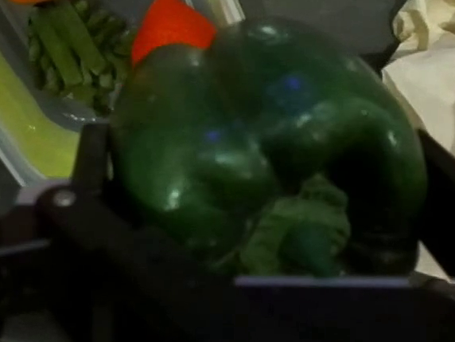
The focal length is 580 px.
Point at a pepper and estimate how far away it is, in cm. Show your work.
Position in the image: (268, 151)
Opposite edges: (114, 146), (420, 146)
Size in pixels = 420 - 114 = 306 px
Actual size ≈ 6.8 cm
Depth = focal length × actual size / size in pixels = 580 × 6.8 / 306 = 12.9 cm
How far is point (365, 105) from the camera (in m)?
0.124
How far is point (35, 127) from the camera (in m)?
0.290
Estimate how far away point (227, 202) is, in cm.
12.1
